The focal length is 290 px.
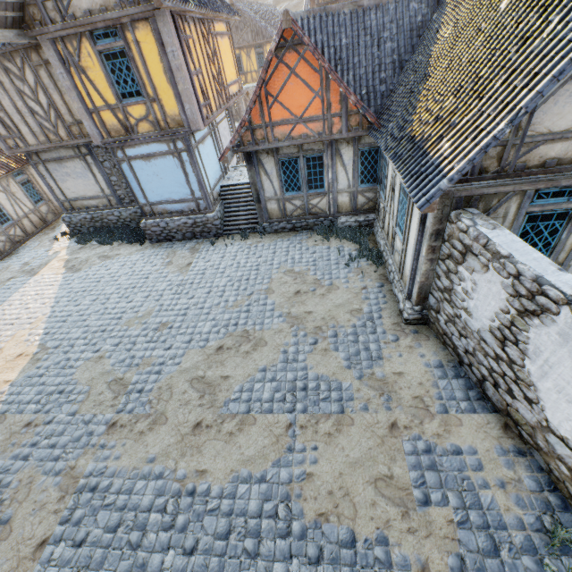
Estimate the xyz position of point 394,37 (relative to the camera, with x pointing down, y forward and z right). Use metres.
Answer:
(-7.49, 8.61, 3.27)

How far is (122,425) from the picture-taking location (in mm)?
6340

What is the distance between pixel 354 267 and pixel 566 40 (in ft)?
20.8

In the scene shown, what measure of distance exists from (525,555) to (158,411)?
6.78 metres

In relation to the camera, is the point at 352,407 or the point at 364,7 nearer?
the point at 352,407

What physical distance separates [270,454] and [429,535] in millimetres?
2773

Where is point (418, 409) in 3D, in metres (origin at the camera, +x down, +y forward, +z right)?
(2.46, 5.69, 2.64)

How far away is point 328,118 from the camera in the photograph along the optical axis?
28.0 ft

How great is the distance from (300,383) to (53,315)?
8913 mm

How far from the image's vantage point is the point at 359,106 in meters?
7.74

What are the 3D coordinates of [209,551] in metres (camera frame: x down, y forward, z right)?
(4.21, 4.53, -1.21)

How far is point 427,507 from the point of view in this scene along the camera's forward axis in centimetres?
455

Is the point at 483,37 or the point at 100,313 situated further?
the point at 100,313

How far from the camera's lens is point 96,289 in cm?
1052

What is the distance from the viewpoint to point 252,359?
7.17 m

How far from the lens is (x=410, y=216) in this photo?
21.6 ft

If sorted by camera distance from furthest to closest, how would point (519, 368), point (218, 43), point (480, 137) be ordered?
1. point (218, 43)
2. point (519, 368)
3. point (480, 137)

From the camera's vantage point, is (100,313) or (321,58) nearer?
(321,58)

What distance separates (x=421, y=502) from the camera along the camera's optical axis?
4.61 meters

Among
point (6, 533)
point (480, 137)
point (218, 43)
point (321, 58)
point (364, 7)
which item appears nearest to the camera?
point (480, 137)

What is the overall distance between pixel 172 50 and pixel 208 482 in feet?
36.5

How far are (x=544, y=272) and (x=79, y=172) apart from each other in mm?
16030

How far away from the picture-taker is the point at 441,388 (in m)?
5.95
